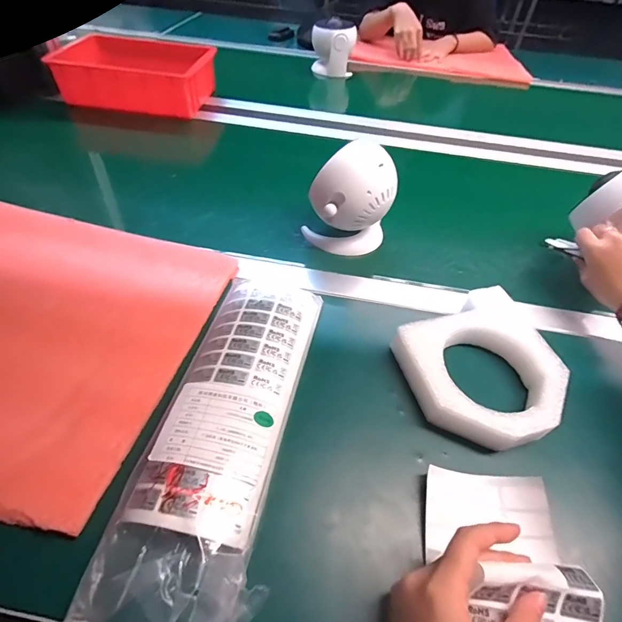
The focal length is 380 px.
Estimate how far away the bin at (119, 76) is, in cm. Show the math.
Opposite edges: (42, 61), (215, 81)
True size ≈ 38.7 cm
Size in pixels = sqrt((215 - 42)^2 + (81 - 61)^2) = 174 px
Distance = focal length * true size / size in pixels = 380 * 38.7 / 174 = 84.5 cm
